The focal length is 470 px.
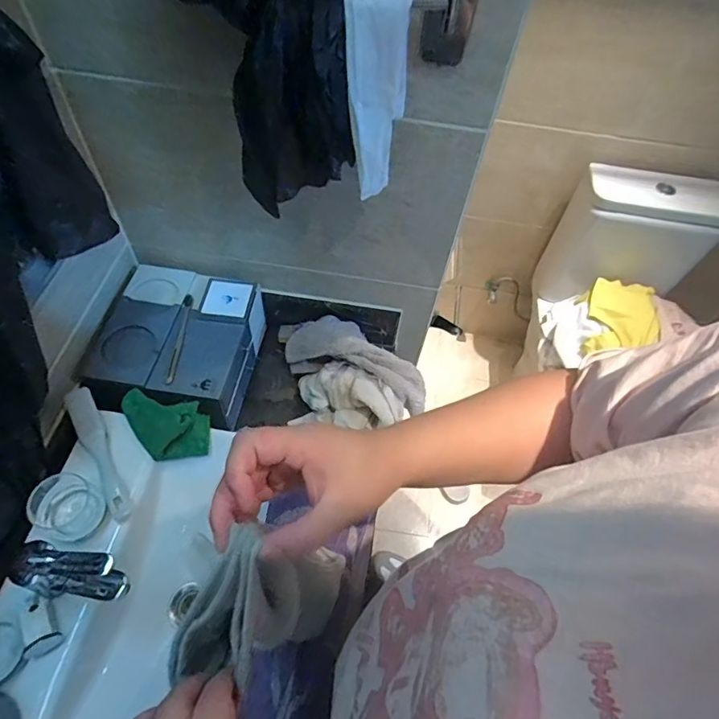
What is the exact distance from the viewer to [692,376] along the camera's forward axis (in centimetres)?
26.4

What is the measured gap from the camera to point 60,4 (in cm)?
52.5

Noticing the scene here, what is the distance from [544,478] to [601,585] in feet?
0.281

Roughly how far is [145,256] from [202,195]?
0.656 feet

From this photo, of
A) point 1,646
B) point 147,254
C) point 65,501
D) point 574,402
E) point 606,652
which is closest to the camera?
point 606,652

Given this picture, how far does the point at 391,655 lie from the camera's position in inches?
13.17

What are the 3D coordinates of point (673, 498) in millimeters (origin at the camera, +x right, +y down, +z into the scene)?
(144, 64, 218)

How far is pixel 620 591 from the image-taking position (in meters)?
0.205

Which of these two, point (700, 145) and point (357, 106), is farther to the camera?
point (700, 145)

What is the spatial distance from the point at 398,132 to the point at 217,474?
1.814ft

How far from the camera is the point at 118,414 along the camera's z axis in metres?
0.709

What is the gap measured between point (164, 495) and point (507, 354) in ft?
4.941

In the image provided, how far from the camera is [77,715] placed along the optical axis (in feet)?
1.850

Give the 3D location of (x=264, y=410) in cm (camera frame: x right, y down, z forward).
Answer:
(-17.8, 9.5, 88.4)

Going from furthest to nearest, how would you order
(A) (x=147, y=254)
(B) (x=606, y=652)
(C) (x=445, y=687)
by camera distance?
(A) (x=147, y=254)
(C) (x=445, y=687)
(B) (x=606, y=652)

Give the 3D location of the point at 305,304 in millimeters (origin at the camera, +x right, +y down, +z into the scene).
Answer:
(-106, -107, 923)

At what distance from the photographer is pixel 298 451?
0.298 meters

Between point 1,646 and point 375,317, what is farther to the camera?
point 375,317

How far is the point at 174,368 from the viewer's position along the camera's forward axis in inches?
29.97

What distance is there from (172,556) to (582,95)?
135.7cm

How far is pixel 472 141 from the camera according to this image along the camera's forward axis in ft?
2.025

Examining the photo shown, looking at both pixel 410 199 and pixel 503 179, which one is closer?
pixel 410 199

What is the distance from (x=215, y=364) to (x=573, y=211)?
0.964 m
